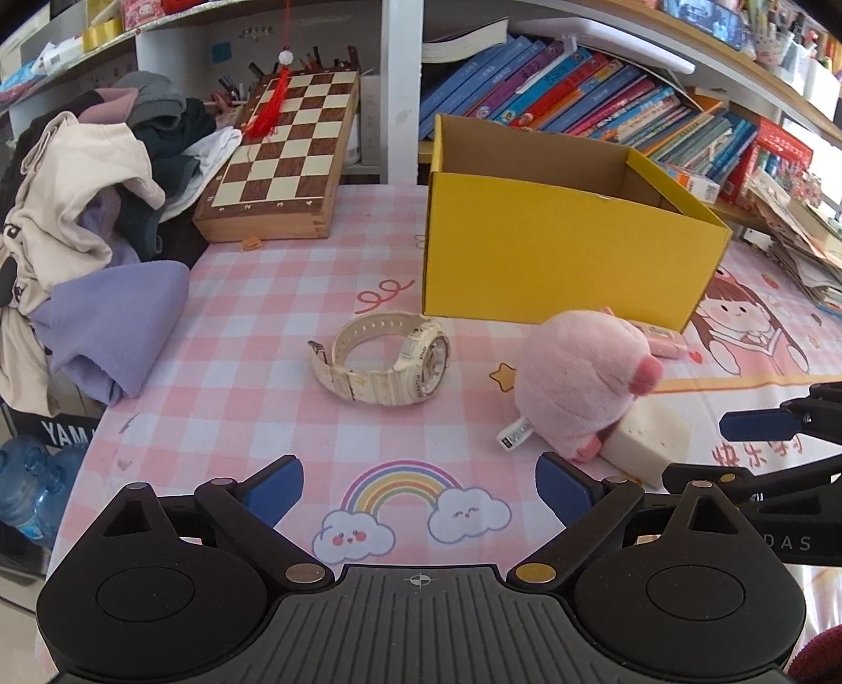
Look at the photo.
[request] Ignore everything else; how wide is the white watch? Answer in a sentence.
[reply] The white watch measures 88 millimetres across.
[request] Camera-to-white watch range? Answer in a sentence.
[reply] The white watch sits 221 millimetres from the camera.
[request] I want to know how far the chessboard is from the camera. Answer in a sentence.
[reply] The camera is separated from the chessboard by 355 millimetres.
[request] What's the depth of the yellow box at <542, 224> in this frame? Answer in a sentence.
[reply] Seen from the camera, the yellow box at <542, 224> lies at a depth of 243 millimetres.
